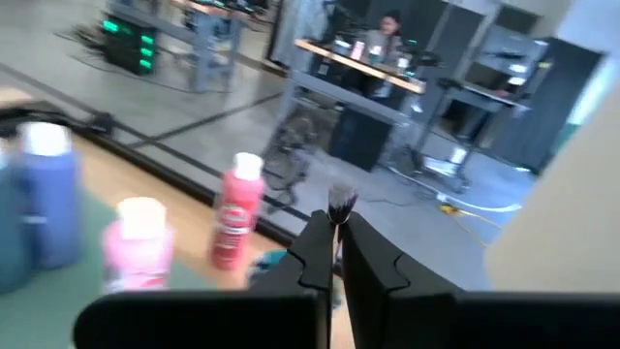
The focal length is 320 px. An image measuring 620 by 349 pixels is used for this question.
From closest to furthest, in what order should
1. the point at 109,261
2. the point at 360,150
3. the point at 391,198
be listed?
the point at 109,261 < the point at 391,198 < the point at 360,150

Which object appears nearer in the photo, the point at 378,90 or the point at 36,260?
the point at 36,260

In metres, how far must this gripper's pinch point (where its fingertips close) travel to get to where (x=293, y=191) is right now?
2.135

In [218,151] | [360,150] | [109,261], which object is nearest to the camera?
[109,261]

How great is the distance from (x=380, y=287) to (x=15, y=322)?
1.297 ft

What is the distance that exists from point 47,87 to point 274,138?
181.1cm

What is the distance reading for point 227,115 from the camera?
118.39 inches

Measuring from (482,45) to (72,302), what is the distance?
131.80 inches

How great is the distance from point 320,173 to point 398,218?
72.0cm

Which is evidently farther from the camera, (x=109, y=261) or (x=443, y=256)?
(x=443, y=256)

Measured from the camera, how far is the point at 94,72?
2886mm

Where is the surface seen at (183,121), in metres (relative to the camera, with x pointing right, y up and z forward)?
(-1.044, 0.421, 2.626)

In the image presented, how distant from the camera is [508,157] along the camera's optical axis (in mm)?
4331

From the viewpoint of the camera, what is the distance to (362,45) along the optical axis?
2920 mm

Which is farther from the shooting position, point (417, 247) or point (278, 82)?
point (278, 82)

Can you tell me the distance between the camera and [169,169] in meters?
0.555

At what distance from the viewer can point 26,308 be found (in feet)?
1.022

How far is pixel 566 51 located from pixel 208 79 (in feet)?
13.705

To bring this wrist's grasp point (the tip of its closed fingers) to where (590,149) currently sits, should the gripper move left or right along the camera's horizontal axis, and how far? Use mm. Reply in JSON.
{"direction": "right", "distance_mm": 224}

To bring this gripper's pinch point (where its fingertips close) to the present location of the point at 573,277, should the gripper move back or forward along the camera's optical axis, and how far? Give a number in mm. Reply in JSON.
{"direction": "forward", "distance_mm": 130}

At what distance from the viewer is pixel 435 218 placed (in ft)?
8.476

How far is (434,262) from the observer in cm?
207.8

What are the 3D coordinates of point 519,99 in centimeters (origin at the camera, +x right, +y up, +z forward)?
(182.9, 62.8, 270.0)

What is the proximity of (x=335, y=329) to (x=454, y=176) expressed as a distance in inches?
123.81

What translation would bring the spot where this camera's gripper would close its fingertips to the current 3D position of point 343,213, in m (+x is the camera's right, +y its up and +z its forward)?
(0.001, 0.005, -0.008)

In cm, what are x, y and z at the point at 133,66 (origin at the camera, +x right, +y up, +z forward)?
(-175.7, 105.8, 313.4)

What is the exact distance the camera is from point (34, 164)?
0.289 meters
